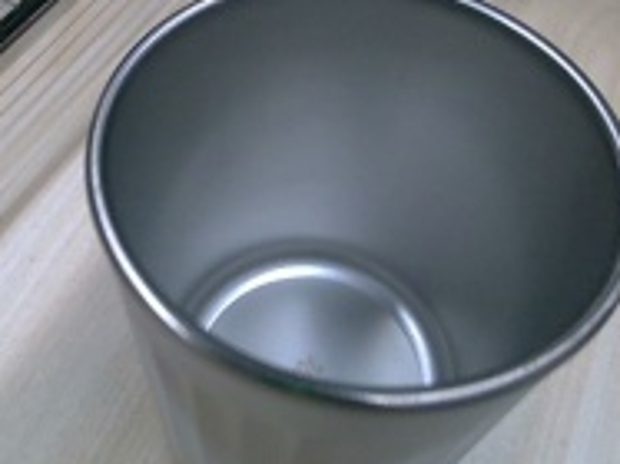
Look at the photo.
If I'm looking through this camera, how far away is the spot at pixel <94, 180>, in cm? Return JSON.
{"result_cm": 10.7}
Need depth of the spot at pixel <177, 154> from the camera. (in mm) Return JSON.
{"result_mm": 148}
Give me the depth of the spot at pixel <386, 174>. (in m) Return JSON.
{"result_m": 0.169}
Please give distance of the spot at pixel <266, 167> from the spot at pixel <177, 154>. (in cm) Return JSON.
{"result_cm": 2.8}
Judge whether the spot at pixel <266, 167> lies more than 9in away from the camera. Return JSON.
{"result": false}
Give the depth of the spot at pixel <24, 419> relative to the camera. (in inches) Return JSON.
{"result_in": 7.3}
